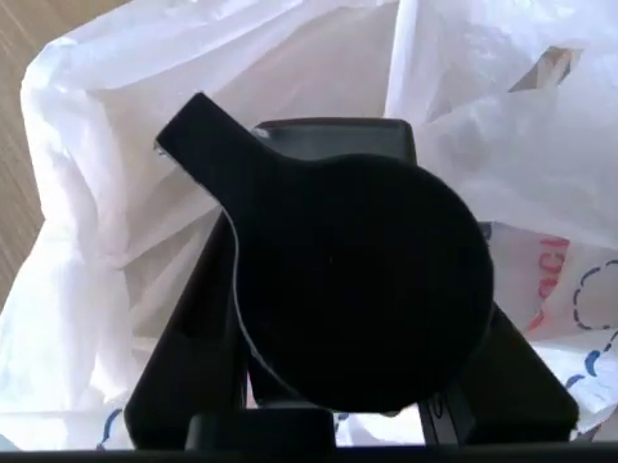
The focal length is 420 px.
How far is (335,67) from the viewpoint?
9.42 inches

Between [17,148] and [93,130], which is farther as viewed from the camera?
[17,148]

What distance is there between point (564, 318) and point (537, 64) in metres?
0.128

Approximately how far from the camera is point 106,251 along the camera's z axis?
19.4cm

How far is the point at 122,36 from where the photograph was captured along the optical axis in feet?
0.656

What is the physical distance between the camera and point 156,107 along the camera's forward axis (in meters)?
0.224

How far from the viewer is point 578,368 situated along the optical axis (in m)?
0.138

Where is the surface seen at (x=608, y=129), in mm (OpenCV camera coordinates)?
(128, -44, 189)

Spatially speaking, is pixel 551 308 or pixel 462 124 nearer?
pixel 551 308

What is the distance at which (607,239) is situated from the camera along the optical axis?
0.548 feet

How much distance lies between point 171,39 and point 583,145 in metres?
0.201

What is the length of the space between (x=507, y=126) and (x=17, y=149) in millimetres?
323

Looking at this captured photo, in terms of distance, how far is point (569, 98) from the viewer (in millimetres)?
205

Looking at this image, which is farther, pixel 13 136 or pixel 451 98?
pixel 13 136

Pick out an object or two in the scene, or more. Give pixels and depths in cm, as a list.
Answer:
- bag (115, 205): 20.7 cm

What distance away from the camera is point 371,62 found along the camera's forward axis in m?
0.238

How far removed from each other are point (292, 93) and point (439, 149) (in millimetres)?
87

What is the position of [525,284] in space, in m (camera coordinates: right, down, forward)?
(0.094, 0.023, 0.189)
